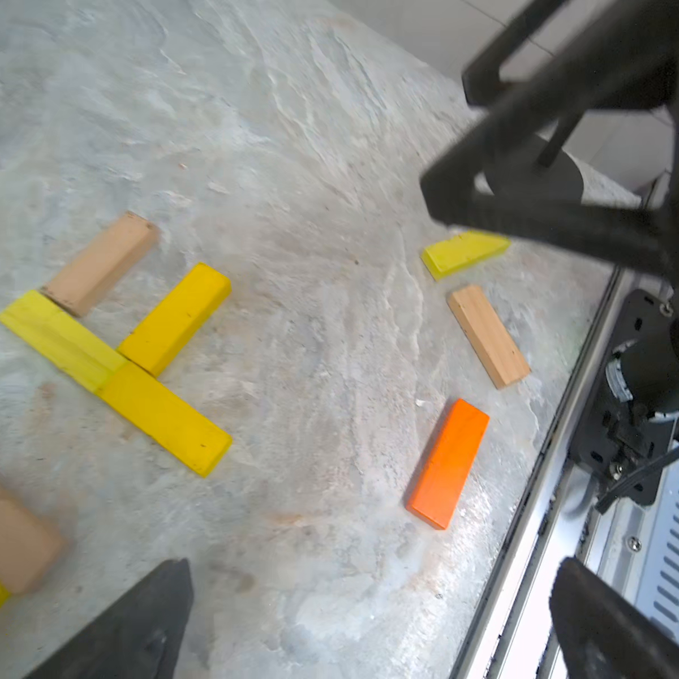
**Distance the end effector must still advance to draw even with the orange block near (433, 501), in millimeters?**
The forward offset of the orange block near (433, 501) from the gripper's fingertips along the gripper's axis is 133 millimeters.

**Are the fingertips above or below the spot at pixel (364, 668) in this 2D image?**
The fingertips appear above the spot at pixel (364, 668) in the 2D image.

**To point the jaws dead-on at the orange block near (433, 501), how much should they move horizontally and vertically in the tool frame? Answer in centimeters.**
The in-plane displacement from the gripper axis to the orange block near (433, 501) amounts to 4.4 centimeters to the right and 11.8 centimeters down.

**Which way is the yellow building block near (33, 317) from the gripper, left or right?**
In this image, the yellow building block near (33, 317) sits on the gripper's left.

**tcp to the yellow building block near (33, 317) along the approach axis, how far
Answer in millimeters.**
Only counting the approach direction, the yellow building block near (33, 317) is forward of the fingertip plane by 184 millimeters.

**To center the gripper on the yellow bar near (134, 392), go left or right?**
The side of the gripper that the yellow bar near (134, 392) is on is the left.

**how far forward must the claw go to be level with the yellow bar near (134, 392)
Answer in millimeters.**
For the fingertips to be even with the yellow bar near (134, 392), the arm must advance 156 millimeters.

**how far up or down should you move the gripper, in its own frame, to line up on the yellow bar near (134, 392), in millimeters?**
The up/down move of the end effector in its own frame that lines it up with the yellow bar near (134, 392) is 48 millimeters down.

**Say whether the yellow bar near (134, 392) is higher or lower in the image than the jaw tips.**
In the image, the yellow bar near (134, 392) appears higher than the jaw tips.

